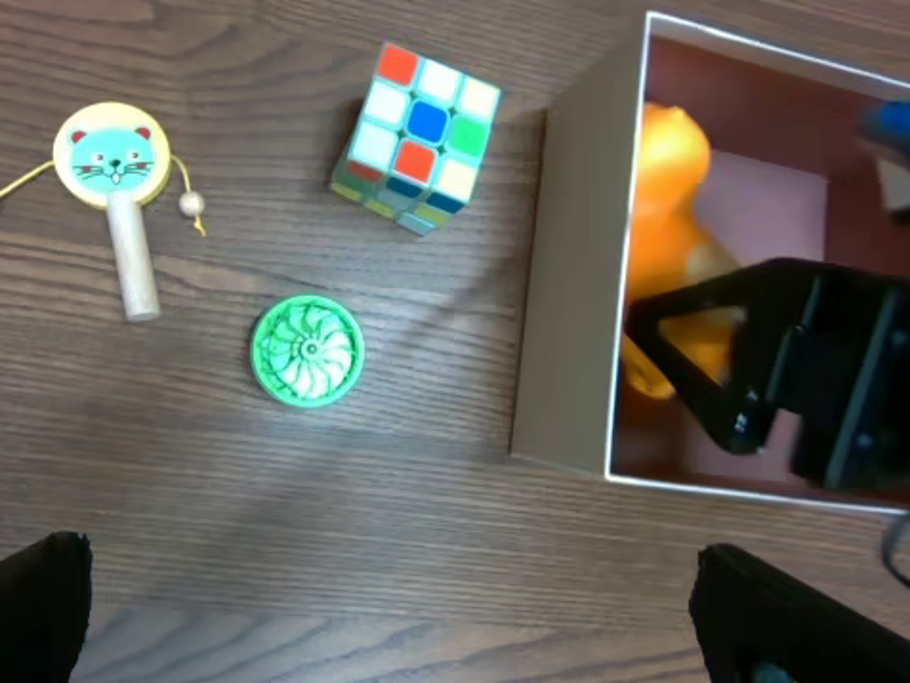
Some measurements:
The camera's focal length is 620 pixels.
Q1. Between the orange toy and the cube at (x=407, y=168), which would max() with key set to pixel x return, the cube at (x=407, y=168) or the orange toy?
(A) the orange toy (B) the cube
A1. (A)

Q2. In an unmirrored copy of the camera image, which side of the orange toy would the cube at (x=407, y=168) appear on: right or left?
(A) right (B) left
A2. (B)

